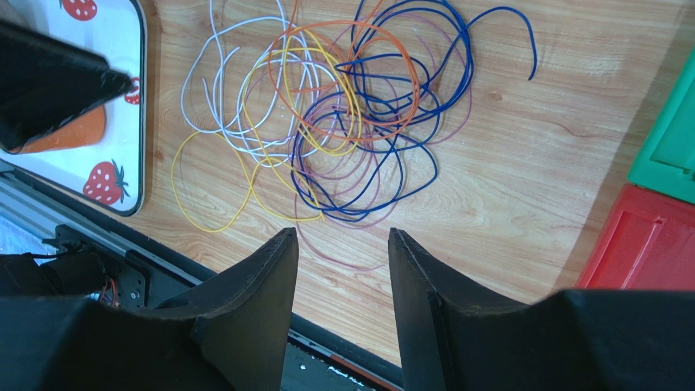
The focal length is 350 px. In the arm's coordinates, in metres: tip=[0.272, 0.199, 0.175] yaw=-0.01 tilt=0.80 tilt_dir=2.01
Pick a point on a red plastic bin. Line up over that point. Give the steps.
Red plastic bin: pixel (643, 254)
Spot straight below the gripper: (421, 182)
Error right in the picture: about 0.140 m
Error up in the picture: about -0.030 m
Picture right, in the arm's axes = (cos(yaw), sin(yaw)) = (cos(-0.01), sin(-0.01)) = (1.000, -0.010)
Picture up, in the arm's axes = (-sin(yaw), cos(yaw)) = (0.010, 1.000)
Move = error right * picture right + error up * picture up = 0.140 * (1.000, -0.010) + (-0.030) * (0.010, 1.000) = (0.140, -0.031) m
New position = tip + move = (0.272, 0.199) + (0.140, -0.031) = (0.412, 0.168) m
Length of the move = sqrt(0.140^2 + (-0.031)^2) = 0.143 m
Lined up before the move (within 0.02 m)? 0.143 >= 0.02, so no
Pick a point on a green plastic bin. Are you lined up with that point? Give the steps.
Green plastic bin: pixel (662, 171)
Spot straight below the gripper: (421, 182)
Error right in the picture: about 0.144 m
Error up in the picture: about 0.019 m
Picture right, in the arm's axes = (cos(yaw), sin(yaw)) = (cos(-0.01), sin(-0.01)) = (1.000, -0.010)
Picture up, in the arm's axes = (-sin(yaw), cos(yaw)) = (0.010, 1.000)
Move = error right * picture right + error up * picture up = 0.144 * (1.000, -0.010) + 0.019 * (0.010, 1.000) = (0.144, 0.018) m
New position = tip + move = (0.272, 0.199) + (0.144, 0.018) = (0.416, 0.217) m
Length of the move = sqrt(0.144^2 + 0.018^2) = 0.145 m
Lined up (within 0.02 m)? 0.145 >= 0.02, so no
